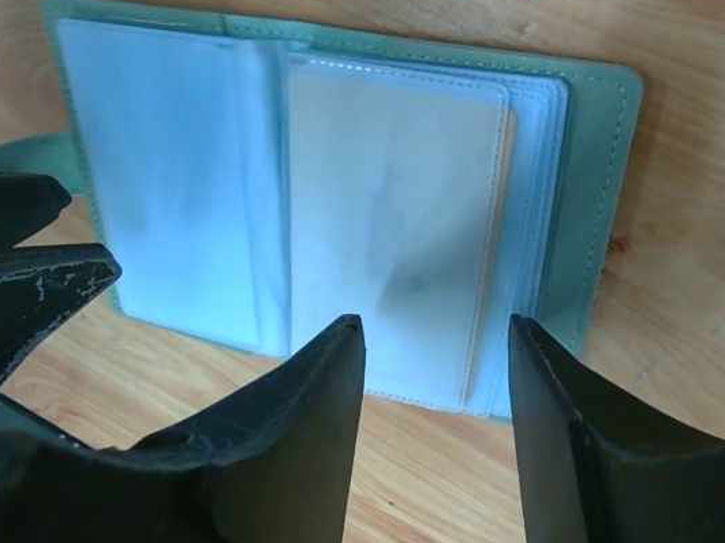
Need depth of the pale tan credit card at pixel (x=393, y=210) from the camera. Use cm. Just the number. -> 14.9
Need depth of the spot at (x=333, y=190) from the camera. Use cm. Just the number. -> 15.4
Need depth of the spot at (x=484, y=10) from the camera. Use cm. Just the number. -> 12.5
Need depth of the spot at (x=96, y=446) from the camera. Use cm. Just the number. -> 28.8
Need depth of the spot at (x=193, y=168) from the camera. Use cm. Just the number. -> 17.2
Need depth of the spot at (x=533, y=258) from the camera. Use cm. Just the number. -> 14.1
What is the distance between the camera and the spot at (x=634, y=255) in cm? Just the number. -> 13.4
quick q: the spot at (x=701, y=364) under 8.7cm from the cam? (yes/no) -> no
